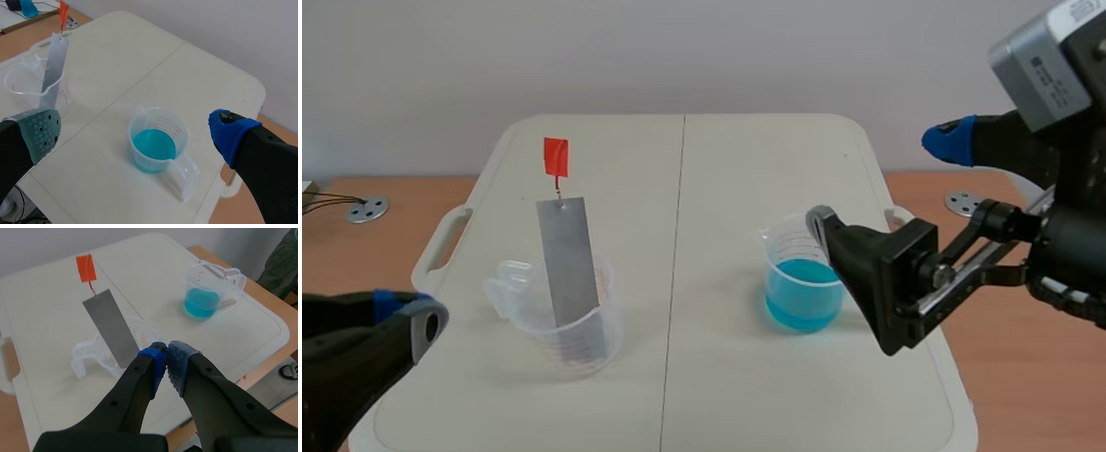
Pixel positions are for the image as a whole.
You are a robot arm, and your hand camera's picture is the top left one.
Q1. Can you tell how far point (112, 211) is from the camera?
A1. The depth is 11.1 in.

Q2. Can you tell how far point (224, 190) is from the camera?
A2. The depth is 13.0 in.

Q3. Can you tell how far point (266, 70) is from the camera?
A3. The depth is 23.9 in.

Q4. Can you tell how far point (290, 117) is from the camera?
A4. The depth is 25.9 in.

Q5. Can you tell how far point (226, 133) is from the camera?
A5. The depth is 3.8 in.

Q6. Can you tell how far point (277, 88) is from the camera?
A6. The depth is 24.5 in.

